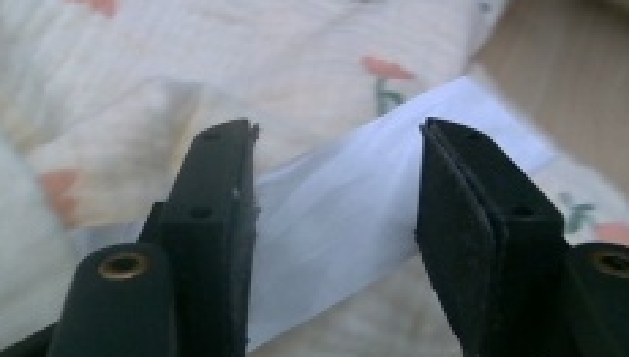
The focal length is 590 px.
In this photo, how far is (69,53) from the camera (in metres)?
0.15

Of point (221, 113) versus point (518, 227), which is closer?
point (518, 227)

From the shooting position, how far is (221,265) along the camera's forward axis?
0.239 ft

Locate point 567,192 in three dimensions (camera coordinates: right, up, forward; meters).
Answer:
(0.075, -0.004, 0.182)

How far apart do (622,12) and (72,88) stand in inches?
10.37

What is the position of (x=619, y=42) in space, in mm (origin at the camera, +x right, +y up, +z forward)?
(140, 63, 276)

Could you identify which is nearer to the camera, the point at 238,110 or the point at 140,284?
the point at 140,284

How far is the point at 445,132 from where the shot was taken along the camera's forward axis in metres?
0.10

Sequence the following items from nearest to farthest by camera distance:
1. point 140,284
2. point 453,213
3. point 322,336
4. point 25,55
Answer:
point 140,284 < point 453,213 < point 322,336 < point 25,55

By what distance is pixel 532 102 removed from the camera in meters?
0.23

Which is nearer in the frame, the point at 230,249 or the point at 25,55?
the point at 230,249

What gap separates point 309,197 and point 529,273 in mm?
52

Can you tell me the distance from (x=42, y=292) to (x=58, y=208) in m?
0.02

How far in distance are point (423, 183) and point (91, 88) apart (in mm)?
94

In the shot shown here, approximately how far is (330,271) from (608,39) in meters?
0.22

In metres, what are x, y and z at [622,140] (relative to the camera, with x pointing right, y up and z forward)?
(0.119, 0.015, 0.235)

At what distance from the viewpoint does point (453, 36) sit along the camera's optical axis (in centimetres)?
19.2

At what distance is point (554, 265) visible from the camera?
7.6 centimetres

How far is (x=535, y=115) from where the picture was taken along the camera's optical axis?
0.22 metres

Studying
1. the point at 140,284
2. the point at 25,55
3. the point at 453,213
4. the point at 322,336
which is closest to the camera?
the point at 140,284

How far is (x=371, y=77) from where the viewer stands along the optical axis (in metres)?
0.17

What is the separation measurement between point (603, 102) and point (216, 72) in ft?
0.54

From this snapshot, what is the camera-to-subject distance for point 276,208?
4.74 inches
